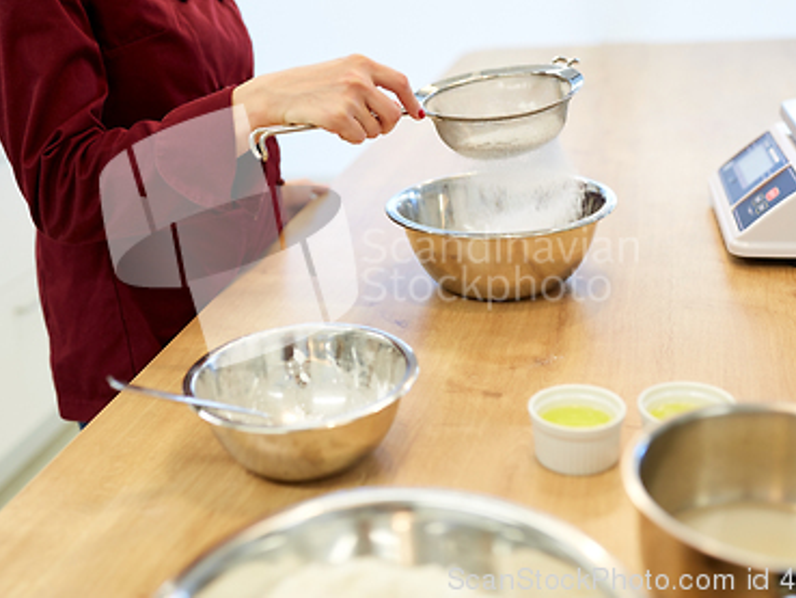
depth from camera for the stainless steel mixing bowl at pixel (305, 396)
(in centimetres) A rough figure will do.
111 cm from the camera.
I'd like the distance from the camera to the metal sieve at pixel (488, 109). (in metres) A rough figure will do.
Maybe 1.37 m.
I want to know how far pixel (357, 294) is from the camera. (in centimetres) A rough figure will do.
Somewhere near 132 cm.
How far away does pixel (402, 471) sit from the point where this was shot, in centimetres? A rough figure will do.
103 cm, roughly.
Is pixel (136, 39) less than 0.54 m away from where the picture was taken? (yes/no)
No
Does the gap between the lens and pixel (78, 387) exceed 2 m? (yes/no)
No
